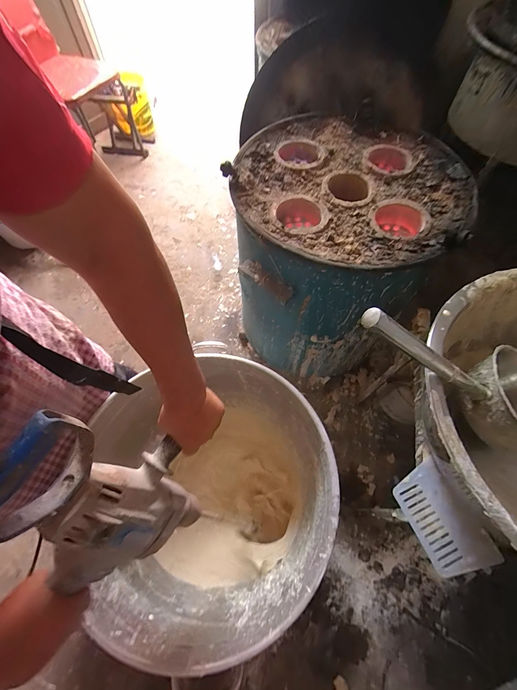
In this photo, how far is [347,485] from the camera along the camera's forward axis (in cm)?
101.9

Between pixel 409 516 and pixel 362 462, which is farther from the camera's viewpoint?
pixel 362 462

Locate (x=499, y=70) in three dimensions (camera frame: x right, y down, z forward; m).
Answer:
(0.707, -0.807, 0.846)

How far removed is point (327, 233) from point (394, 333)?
38.8 centimetres

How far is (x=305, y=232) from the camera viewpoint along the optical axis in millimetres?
652

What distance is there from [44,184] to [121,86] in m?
2.042

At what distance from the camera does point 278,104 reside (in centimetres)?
101.0

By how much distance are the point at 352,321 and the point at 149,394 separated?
1.832 feet

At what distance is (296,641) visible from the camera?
2.709 feet

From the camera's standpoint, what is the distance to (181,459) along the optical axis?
917 millimetres

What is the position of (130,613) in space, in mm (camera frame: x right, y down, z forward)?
(-235, 491, 527)

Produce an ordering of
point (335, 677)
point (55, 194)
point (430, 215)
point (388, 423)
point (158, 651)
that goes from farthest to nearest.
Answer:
1. point (388, 423)
2. point (335, 677)
3. point (430, 215)
4. point (158, 651)
5. point (55, 194)

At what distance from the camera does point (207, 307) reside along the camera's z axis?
1.342 m

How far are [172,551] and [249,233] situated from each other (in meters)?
0.872

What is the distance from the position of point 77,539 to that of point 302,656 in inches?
35.36

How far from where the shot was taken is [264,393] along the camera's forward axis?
30.01 inches

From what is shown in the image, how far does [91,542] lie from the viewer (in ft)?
1.002

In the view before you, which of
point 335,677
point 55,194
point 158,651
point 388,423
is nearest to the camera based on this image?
point 55,194

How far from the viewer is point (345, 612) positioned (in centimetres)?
85.1

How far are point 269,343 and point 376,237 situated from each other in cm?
50.6

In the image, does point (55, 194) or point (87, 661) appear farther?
point (87, 661)

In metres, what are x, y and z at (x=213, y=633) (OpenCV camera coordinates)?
(-0.081, 0.520, 0.519)
